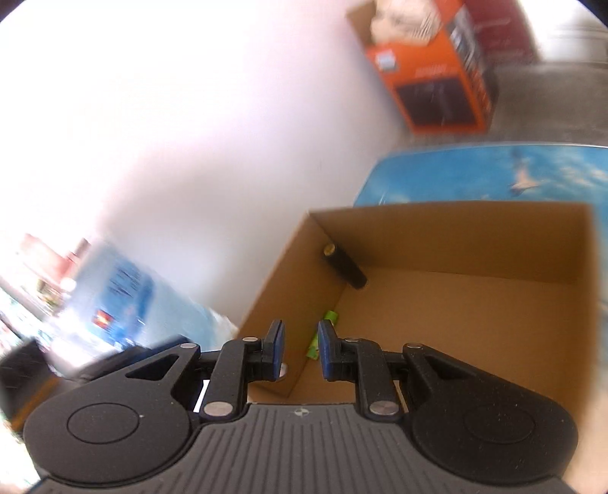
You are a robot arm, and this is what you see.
Can you tell how far the blurred blue-white pack at pixel [125, 296] is from the camera? Answer in mm.
The range from the camera to the blurred blue-white pack at pixel [125, 296] is 484 millimetres.

Determine whether the point at [310, 165] or the point at [116, 273] is closer to the camera.
Comparing the point at [310, 165] and the point at [116, 273], the smaller distance from the camera belongs to the point at [116, 273].

Estimate how far the blurred blue-white pack at pixel [125, 296] lies from the point at [151, 342] in the physical scene. Answer in mm.
Going straight from the point at [151, 342] to the blurred blue-white pack at pixel [125, 296] covers 108 millimetres.

the point at [95, 212] further from lens than the point at [341, 124]
No

